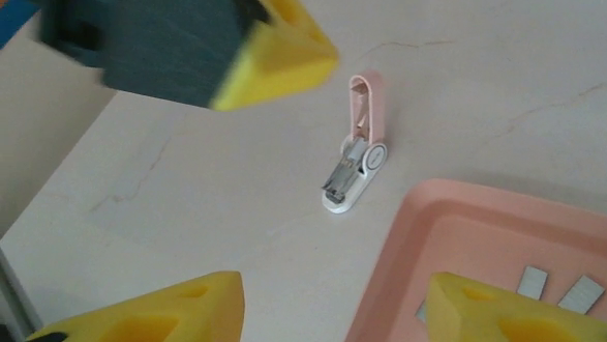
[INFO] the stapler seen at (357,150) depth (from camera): 0.321 m
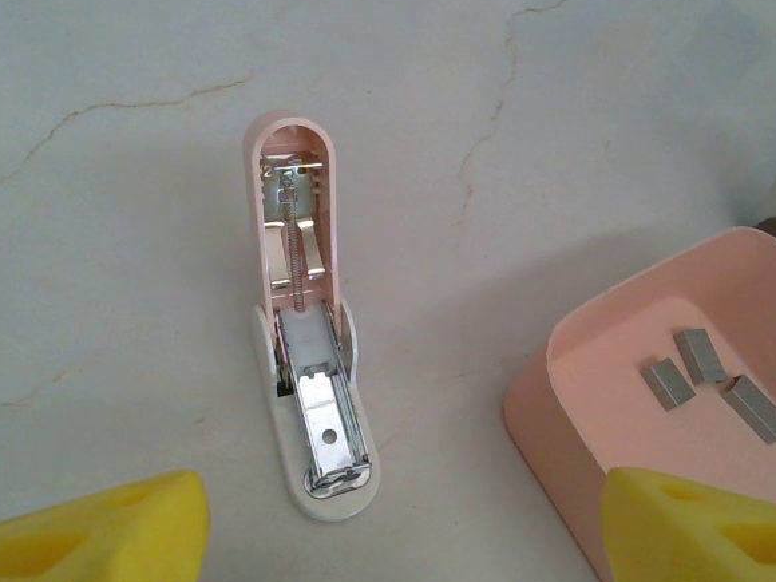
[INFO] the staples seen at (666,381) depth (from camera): 0.199 m
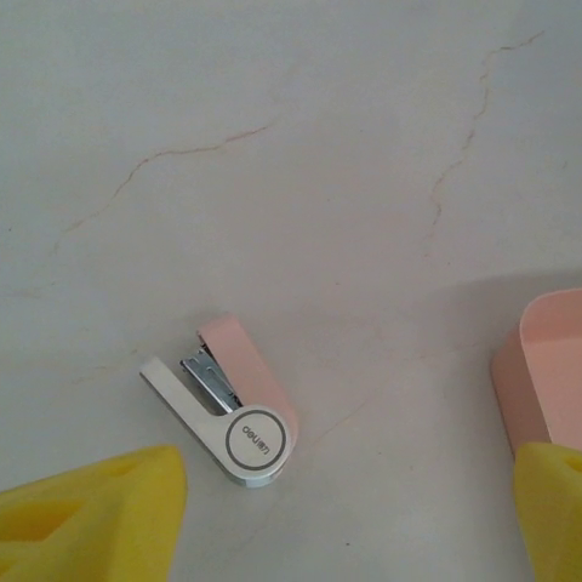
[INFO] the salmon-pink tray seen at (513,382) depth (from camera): 0.193 m
